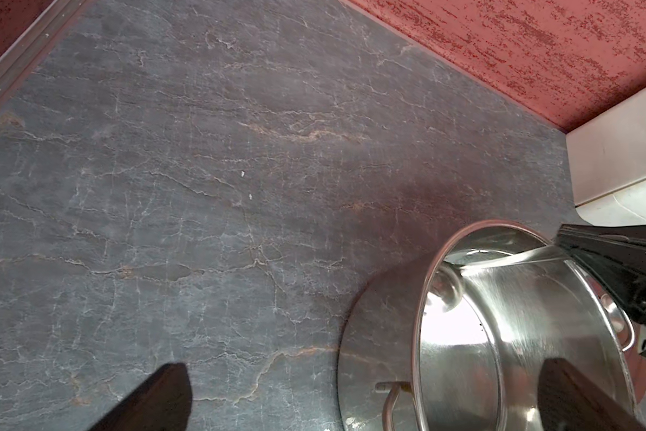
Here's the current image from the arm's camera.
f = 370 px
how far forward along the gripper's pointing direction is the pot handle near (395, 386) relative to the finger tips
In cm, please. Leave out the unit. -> 11.7
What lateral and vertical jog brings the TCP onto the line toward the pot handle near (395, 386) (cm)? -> right 2.4; down 17.5
